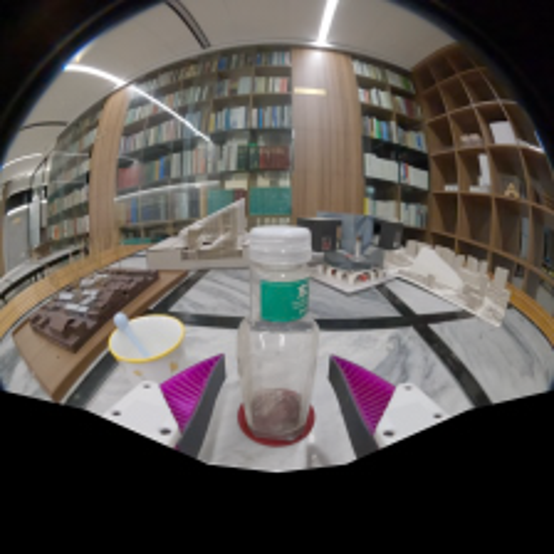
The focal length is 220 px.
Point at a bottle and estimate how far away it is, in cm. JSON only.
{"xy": [278, 342], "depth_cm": 14.2}
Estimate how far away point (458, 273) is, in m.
0.691
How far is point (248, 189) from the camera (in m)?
2.128
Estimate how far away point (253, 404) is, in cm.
15.8
